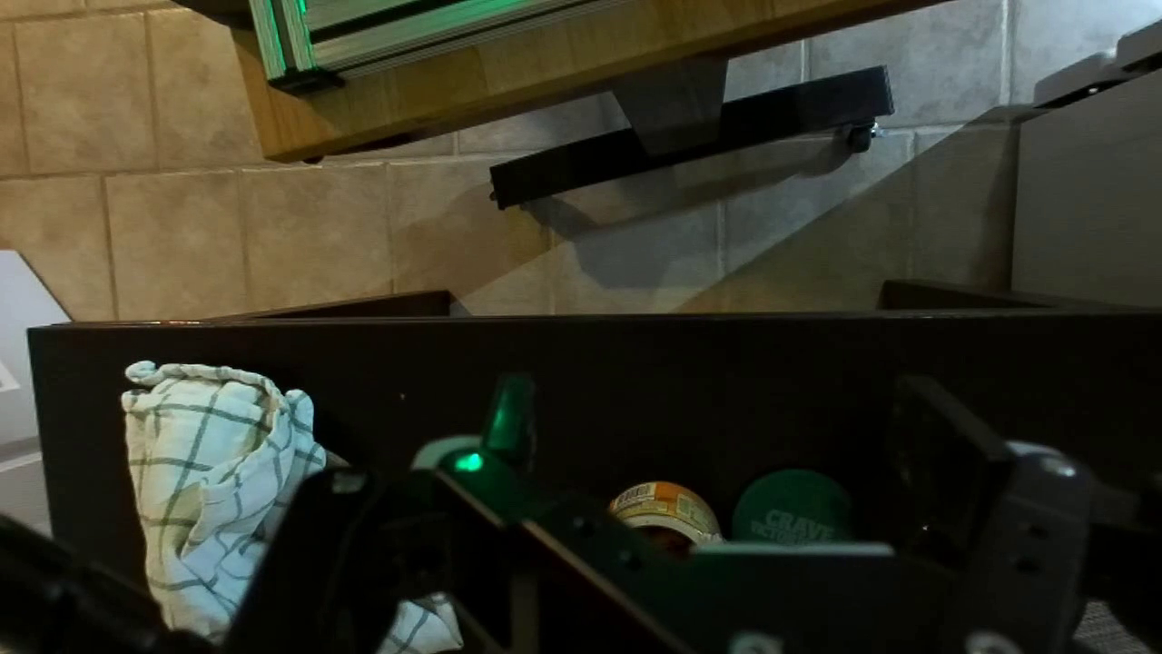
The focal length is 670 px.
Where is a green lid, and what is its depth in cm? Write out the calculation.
Position in the image: (792, 511)
Edge pixels: (735, 507), (851, 507)
Apparent span = 851 − 735 = 116 px
Real span ≈ 7.3 cm
Depth = focal length × real span ÷ apparent span = 670 × 7.3 ÷ 116 = 42.2 cm
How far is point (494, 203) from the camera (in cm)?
121.9
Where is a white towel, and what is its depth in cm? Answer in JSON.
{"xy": [223, 448], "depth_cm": 45.3}
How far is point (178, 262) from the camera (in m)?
1.358
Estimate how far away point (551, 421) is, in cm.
46.7
